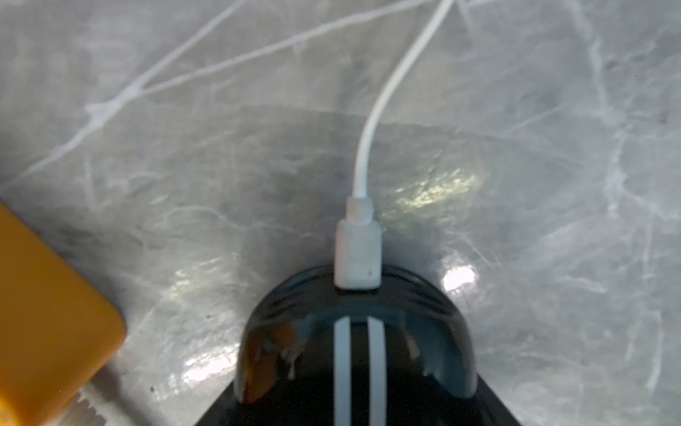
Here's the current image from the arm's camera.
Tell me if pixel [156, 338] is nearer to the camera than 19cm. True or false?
True
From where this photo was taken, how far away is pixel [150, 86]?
It's about 8.0cm away.
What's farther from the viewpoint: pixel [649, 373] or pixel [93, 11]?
Pixel [649, 373] is further away.
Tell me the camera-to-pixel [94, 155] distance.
That's 8.4cm.
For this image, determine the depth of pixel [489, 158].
I'd estimate 8.3cm.
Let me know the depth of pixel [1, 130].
It's roughly 8.2cm from the lens.
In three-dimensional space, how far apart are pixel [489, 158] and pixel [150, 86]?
I'd say 8.6cm.
